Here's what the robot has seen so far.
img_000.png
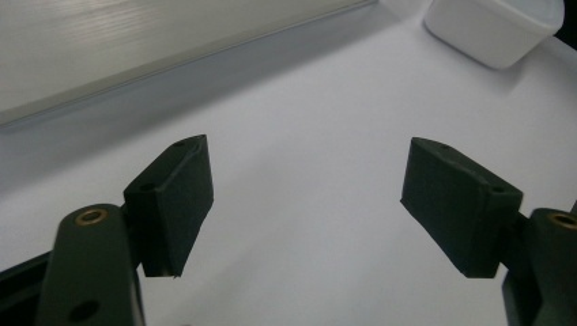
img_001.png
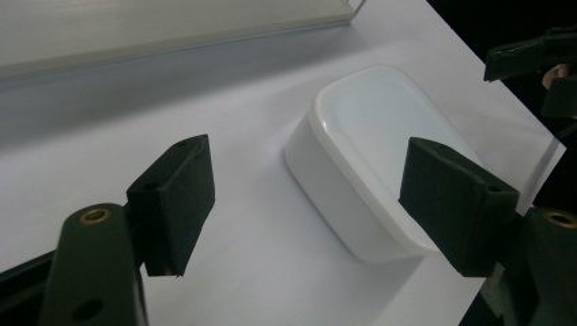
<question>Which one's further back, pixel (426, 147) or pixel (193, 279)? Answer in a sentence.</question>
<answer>Pixel (193, 279) is the farther one.</answer>
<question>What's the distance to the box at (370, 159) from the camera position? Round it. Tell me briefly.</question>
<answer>Roughly 17 cm from the viewpoint.</answer>
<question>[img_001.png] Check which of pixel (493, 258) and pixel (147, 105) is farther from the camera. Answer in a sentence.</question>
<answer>The farther one is pixel (147, 105).</answer>
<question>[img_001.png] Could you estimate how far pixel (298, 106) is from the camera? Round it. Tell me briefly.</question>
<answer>Roughly 26 cm.</answer>
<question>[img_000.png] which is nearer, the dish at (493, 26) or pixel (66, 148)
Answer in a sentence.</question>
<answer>I'd say pixel (66, 148).</answer>
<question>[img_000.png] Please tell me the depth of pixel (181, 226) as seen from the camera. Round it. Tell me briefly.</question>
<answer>8 cm, roughly.</answer>
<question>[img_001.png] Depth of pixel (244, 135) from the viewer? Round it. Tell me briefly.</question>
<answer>Roughly 23 cm.</answer>
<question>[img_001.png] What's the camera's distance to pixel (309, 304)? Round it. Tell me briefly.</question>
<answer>Approximately 19 cm.</answer>
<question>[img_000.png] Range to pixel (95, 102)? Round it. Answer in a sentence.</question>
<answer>It's about 20 cm away.</answer>
